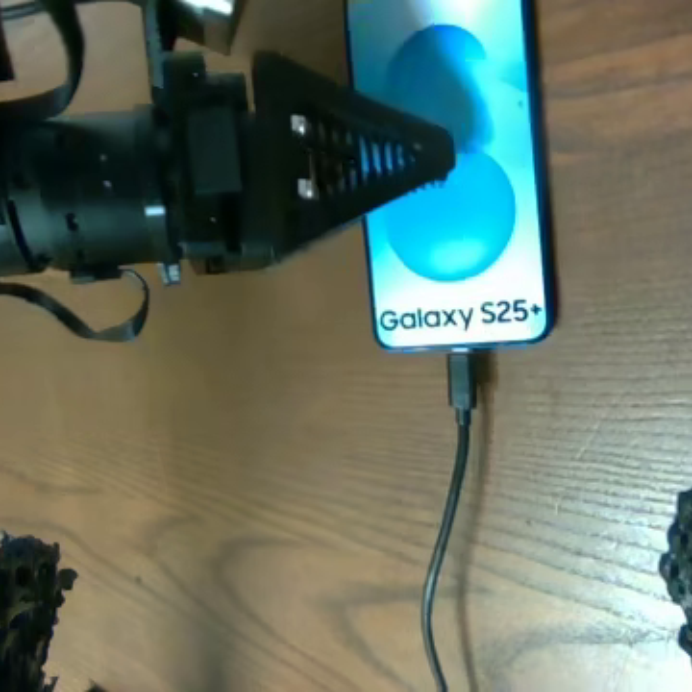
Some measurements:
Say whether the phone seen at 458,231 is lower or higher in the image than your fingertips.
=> In the image, the phone seen at 458,231 appears higher than the fingertips.
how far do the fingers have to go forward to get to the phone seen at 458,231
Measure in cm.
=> Close to 18.2 cm.
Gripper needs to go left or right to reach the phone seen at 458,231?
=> Right, as far as I can tell.
